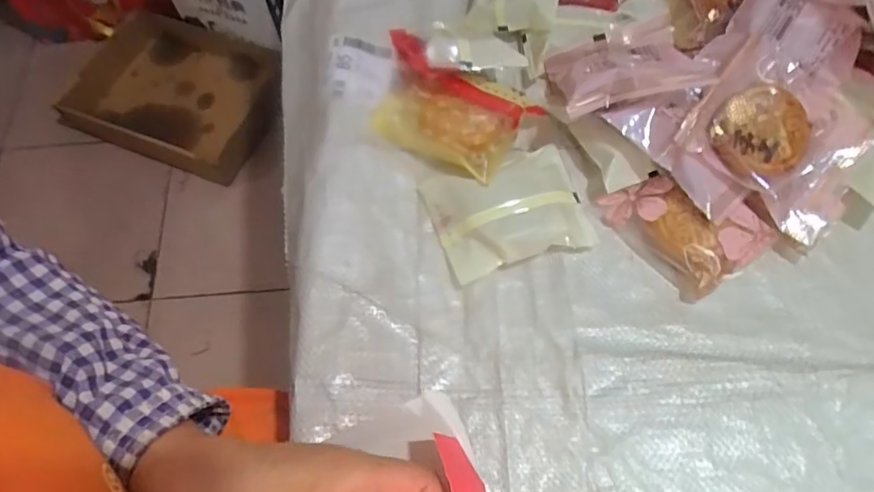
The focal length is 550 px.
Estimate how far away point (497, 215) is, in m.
0.425
